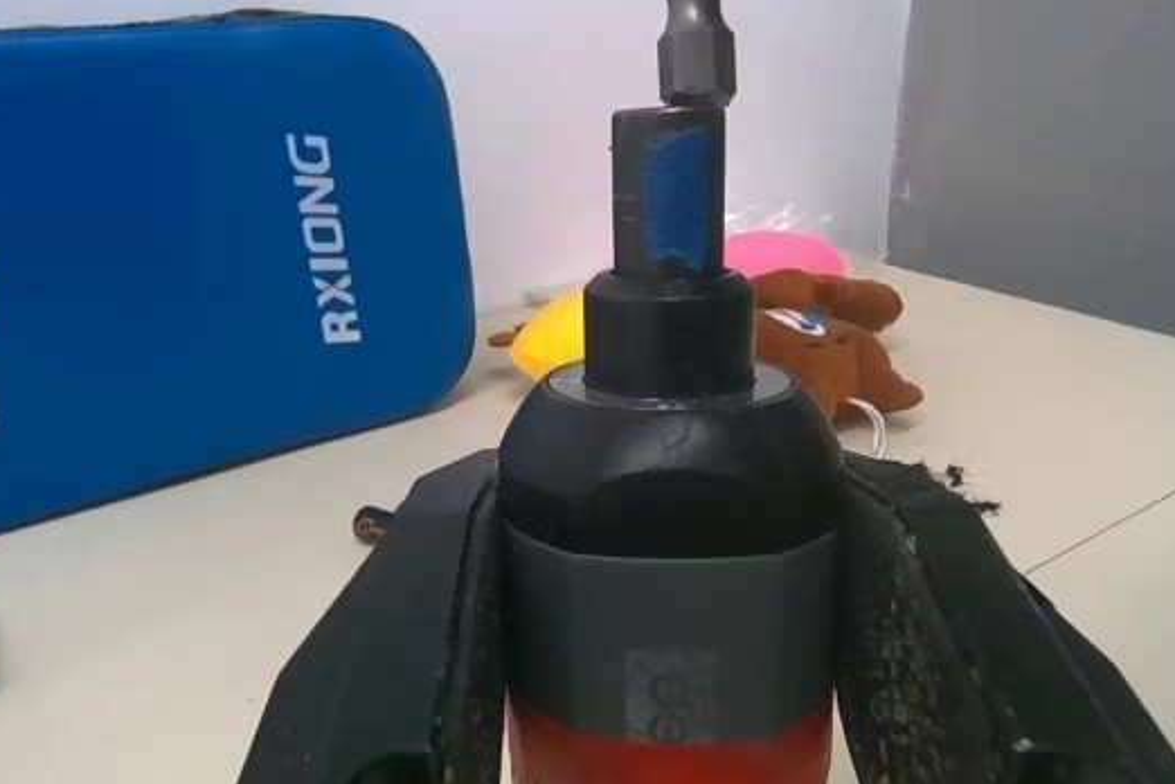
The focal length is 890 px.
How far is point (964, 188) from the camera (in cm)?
76.6
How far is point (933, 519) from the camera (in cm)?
7.5
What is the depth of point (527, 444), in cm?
8.5
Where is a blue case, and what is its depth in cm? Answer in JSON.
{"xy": [262, 266], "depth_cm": 39.7}
